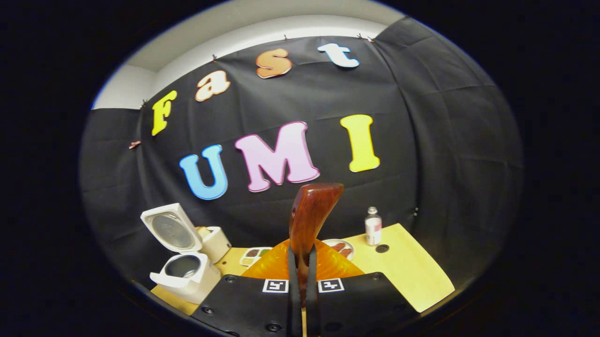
Question: What's the length of the vector from the surface at x=296, y=215 to the spoon at x=309, y=220? Give it in m. Answer in JSON.
Answer: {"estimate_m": 0.010}

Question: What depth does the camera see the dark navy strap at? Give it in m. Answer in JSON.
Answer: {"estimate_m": null}

Question: Estimate the camera's range to the bottle. Give it in m. Answer in JSON.
Answer: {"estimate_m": 0.462}

